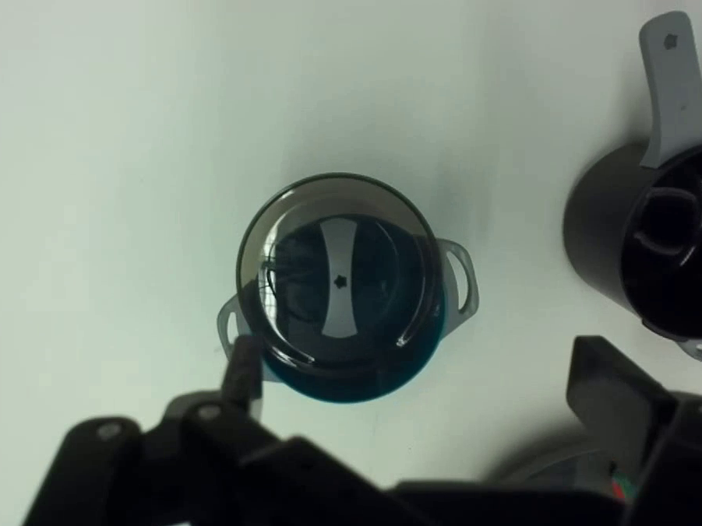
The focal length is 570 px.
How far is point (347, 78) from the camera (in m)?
0.363
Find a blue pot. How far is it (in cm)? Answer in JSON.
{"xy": [351, 391], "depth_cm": 32.9}
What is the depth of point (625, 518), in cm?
7.8
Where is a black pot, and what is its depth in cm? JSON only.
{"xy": [698, 241], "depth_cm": 39.3}
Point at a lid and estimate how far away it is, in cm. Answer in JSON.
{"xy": [340, 282], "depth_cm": 29.7}
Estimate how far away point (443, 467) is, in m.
0.452
